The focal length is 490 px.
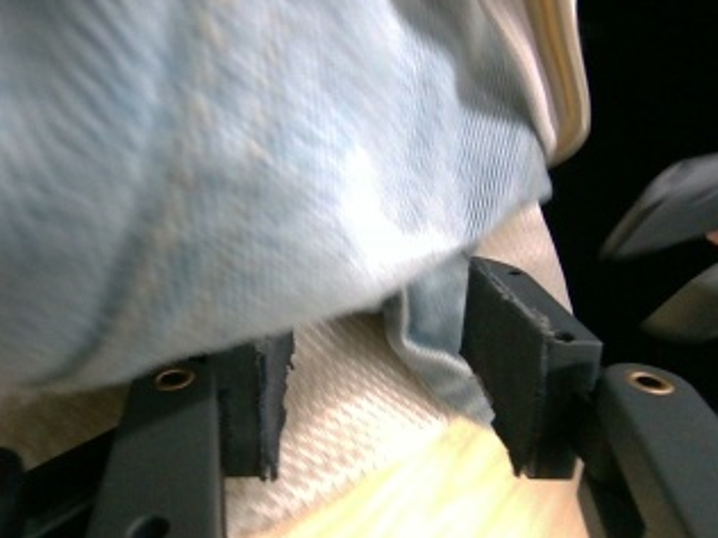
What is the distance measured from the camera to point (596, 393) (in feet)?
0.232

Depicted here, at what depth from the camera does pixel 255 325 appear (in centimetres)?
7.4

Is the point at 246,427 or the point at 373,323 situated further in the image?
the point at 373,323

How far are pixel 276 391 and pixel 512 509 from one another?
12.5cm

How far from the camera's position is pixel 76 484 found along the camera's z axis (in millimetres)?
59

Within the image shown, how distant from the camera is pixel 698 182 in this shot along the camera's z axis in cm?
12.7

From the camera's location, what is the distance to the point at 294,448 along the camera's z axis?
0.111m

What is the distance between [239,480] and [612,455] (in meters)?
0.057

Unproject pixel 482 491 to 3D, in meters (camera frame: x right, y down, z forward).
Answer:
(0.040, 0.072, 0.160)

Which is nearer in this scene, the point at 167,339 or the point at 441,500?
the point at 167,339

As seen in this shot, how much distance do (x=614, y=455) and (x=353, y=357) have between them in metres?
0.073

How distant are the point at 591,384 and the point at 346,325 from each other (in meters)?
0.072

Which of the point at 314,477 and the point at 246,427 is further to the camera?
the point at 314,477

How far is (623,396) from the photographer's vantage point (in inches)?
2.58

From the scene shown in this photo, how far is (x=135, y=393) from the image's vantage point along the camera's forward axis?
2.52 inches

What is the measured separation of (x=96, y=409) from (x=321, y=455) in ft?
0.181

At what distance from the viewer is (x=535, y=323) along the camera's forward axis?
7.7cm

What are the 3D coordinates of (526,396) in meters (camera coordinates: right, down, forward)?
(0.026, 0.020, 0.078)

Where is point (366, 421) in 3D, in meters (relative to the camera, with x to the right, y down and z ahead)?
(0.002, 0.040, 0.130)

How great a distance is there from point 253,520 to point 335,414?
4.6cm

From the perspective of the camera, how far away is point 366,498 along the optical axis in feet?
0.393
